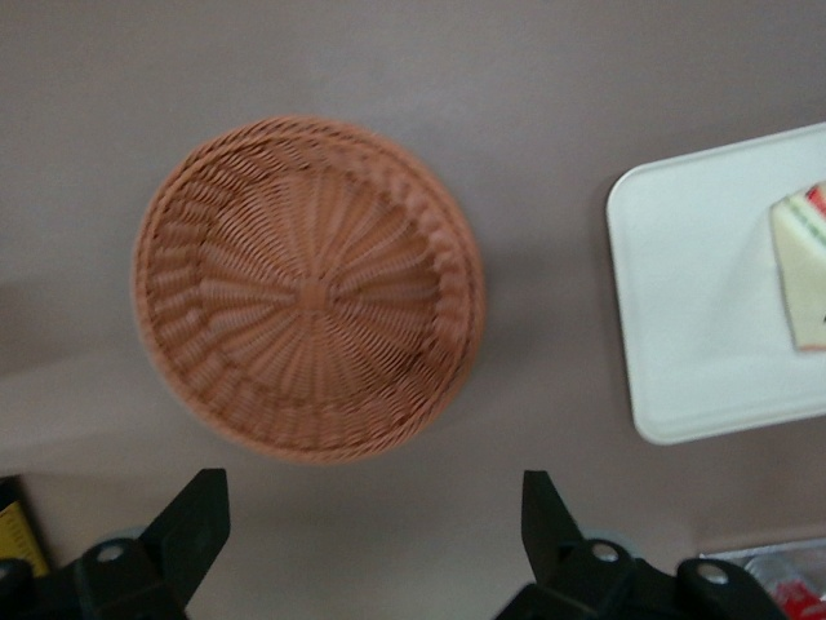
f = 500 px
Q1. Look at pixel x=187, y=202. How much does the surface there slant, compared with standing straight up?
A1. 32 degrees

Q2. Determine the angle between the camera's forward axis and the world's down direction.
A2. 15 degrees

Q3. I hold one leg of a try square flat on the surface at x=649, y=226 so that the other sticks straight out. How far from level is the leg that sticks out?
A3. 89 degrees

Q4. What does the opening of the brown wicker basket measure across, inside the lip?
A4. 272 mm

